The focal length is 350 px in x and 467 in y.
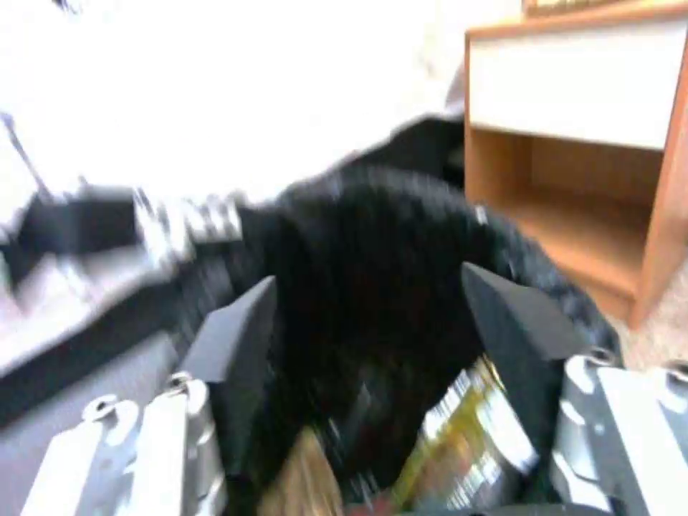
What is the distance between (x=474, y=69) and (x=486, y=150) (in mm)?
183

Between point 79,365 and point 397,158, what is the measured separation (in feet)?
2.234

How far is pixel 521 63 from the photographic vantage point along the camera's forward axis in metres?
0.695

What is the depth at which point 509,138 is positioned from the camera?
37.60 inches

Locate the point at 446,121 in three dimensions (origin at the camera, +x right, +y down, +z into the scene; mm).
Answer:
(257, -250, 886)

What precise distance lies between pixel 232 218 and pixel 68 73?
364 mm

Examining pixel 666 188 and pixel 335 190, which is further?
pixel 666 188

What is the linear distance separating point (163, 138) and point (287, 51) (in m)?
0.221

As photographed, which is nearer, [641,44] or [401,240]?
[401,240]

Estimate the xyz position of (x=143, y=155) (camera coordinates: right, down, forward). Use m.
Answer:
(-0.270, -0.100, 0.472)

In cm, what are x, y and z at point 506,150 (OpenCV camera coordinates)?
(44.3, -21.3, 96.0)

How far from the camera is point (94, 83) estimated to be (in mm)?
441

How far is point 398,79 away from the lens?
699 millimetres

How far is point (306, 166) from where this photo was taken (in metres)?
0.640

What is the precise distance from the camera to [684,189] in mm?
651

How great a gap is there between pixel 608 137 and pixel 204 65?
26.75 inches

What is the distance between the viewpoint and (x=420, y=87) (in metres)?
0.736

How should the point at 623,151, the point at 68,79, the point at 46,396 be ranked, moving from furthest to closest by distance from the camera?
the point at 623,151 > the point at 46,396 > the point at 68,79

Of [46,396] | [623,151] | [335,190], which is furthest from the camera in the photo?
[623,151]

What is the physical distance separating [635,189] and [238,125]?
37.51 inches

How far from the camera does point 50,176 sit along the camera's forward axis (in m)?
0.422

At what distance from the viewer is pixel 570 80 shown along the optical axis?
2.088ft

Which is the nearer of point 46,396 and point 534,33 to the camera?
point 46,396
